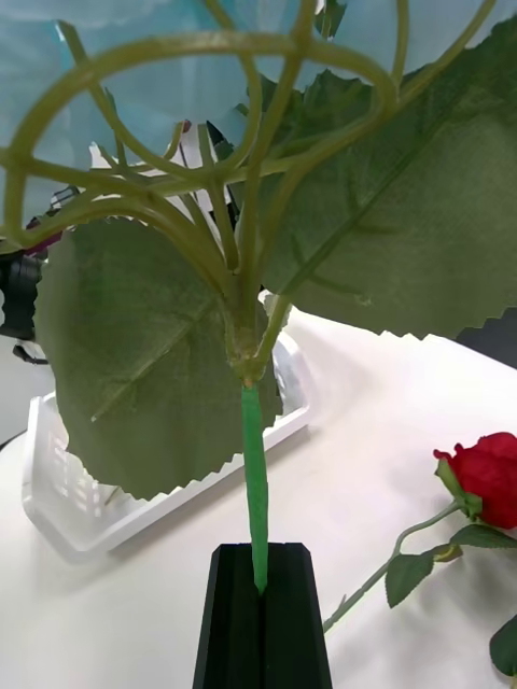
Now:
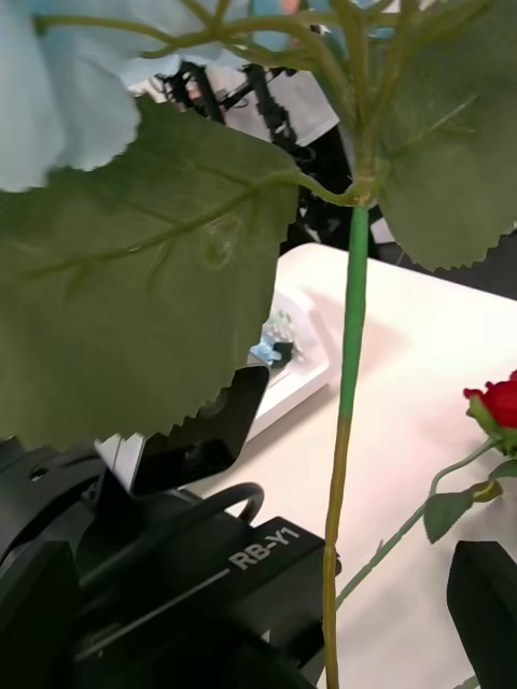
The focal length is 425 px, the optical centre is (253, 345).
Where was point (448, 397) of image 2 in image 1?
[421, 452]
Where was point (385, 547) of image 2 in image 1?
[347, 603]
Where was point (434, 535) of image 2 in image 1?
[394, 599]
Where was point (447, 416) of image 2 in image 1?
[418, 470]
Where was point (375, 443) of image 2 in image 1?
[347, 490]
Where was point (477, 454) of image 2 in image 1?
[443, 515]
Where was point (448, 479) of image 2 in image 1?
[413, 538]
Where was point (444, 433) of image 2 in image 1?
[414, 487]
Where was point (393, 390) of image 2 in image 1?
[369, 438]
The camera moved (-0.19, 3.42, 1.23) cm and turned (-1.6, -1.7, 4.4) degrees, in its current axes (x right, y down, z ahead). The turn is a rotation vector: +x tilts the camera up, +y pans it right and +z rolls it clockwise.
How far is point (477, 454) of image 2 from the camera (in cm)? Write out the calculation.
Same point in image 1: (443, 515)
Lens distortion: small
Corrected for the turn = (443, 515) rotated by (1.6, 1.7, -4.4) degrees = (468, 488)
Shift in y = 488 − 454 = 34 px
Pixels from centre = 488 − 345 = 143 px
Depth = (focal length × move down − pixels from centre × move ahead) / shift = (425 × 3.42 − 143 × 1.23) / 34 = (1453.5 − 175.89) / 34 = 1277.61 / 34 = 37.6 cm
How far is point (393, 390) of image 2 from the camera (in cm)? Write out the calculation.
Same point in image 1: (369, 438)
Lens distortion: small
Corrected for the turn = (369, 438) rotated by (1.6, 1.7, -4.4) degrees = (388, 417)
Shift in y = 417 − 390 = 27 px
Pixels from centre = 417 − 345 = 72 px
Depth = (focal length × move down − pixels from centre × move ahead) / shift = (425 × 3.42 − 72 × 1.23) / 27 = (1453.5 − 88.56) / 27 = 1364.94 / 27 = 50.6 cm
